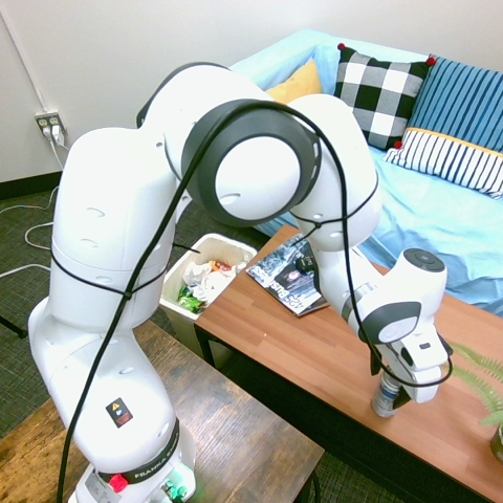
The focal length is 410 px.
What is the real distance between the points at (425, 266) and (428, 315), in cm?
9.6
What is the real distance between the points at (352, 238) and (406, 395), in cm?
44.2
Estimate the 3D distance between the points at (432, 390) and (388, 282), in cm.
22.4
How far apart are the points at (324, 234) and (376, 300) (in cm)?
20.1
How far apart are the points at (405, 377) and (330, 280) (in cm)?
23.7
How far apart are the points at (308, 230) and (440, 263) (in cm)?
27.9
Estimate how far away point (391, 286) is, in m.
0.626
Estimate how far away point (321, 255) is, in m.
0.648
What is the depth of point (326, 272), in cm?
68.5
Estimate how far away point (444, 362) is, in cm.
68.7
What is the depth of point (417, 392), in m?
0.701
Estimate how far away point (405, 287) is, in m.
0.624
